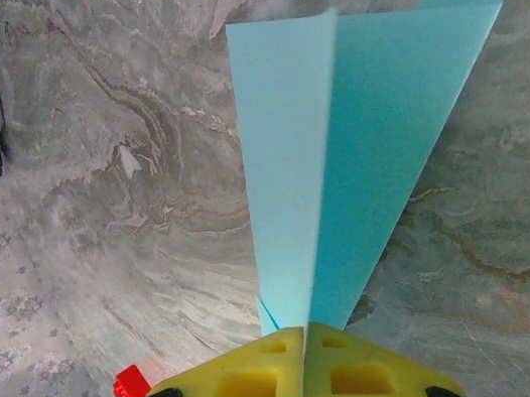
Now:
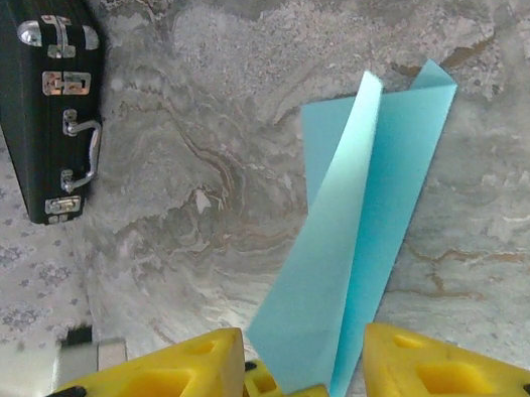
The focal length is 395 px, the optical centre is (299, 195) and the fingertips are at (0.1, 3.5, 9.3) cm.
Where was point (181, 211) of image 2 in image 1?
[107, 174]
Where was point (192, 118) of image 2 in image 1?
[95, 40]
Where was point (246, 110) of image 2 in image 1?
[166, 18]
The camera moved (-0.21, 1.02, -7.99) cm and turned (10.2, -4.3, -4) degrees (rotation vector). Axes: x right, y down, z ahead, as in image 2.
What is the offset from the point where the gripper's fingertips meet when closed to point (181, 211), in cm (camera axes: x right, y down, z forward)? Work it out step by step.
In image 1: (107, 174)
Lens distortion: small
Corrected for the turn = (107, 174) rotated by (-10.2, 4.3, 4) degrees = (141, 232)
Disparity in x = 141 - 181 = -40 px
Pixels from centre = 141 - 299 = -158 px
Depth = (focal length · move right - pixels from centre · move ahead) / disparity = (395 · (-0.21) - (-158) · (-7.99)) / (-40) = (-82.95 - 1262.42) / (-40) = -1345.37 / (-40) = 33.6 cm
Right of the camera = (x - centre x) · depth / focal length = (181 - 299) · 33.6 / 395 = -10.0 cm
Down from the camera = (y - centre y) · depth / focal length = (211 - 195) · 33.6 / 395 = 1.4 cm
Offset = (right, down, depth) - fingertips = (-10.0, 1.4, 33.6) - (0.1, 3.5, 9.3) = (-10.1, -2.1, 24.3) cm
Between the fingers? no
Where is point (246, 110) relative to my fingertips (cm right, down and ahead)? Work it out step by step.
In image 1: (166, 18)
Lens distortion: small
Corrected for the turn = (166, 18) rotated by (-10.2, 4.3, 4) degrees = (214, 93)
Disparity in x = 214 - 246 = -32 px
Pixels from centre = 214 - 299 = -85 px
Depth = (focal length · move right - pixels from centre · move ahead) / disparity = (395 · (-0.21) - (-85) · (-7.99)) / (-32) = (-82.95 - 679.15) / (-32) = -762.1 / (-32) = 23.8 cm
Right of the camera = (x - centre x) · depth / focal length = (246 - 299) · 23.8 / 395 = -3.2 cm
Down from the camera = (y - centre y) · depth / focal length = (110 - 195) · 23.8 / 395 = -5.1 cm
Offset = (right, down, depth) - fingertips = (-3.2, -5.1, 23.8) - (0.1, 3.5, 9.3) = (-3.3, -8.6, 14.5) cm
Between the fingers? no
